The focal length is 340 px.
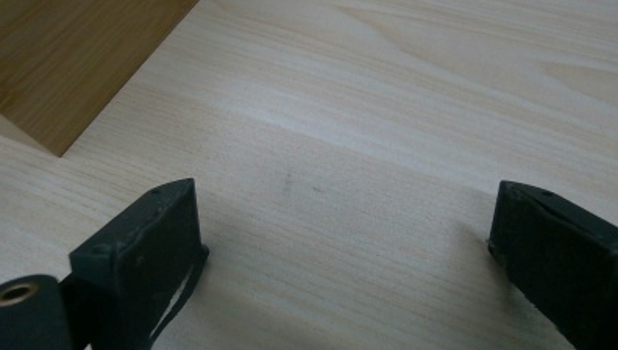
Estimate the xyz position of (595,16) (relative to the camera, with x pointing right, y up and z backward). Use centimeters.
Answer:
(12.6, 7.0, -14.7)

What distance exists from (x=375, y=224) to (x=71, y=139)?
10.9 centimetres

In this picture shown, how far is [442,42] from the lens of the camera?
141mm

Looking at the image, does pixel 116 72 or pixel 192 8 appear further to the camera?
pixel 192 8

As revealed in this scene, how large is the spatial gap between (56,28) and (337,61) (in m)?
0.09

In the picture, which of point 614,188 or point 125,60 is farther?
point 125,60

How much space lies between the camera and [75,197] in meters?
0.11

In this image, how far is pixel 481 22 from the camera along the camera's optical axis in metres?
0.15

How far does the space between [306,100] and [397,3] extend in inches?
2.73

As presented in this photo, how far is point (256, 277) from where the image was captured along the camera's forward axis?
99mm

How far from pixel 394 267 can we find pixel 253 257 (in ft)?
0.14

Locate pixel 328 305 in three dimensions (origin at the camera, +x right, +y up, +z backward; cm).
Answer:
(0.5, -3.6, -9.5)

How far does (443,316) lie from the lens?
0.304ft

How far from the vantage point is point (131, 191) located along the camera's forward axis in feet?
0.37

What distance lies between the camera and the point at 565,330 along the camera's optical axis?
6.6 cm

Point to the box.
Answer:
[67, 57]

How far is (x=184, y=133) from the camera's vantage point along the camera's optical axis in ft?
0.40

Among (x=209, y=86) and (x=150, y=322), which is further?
(x=209, y=86)
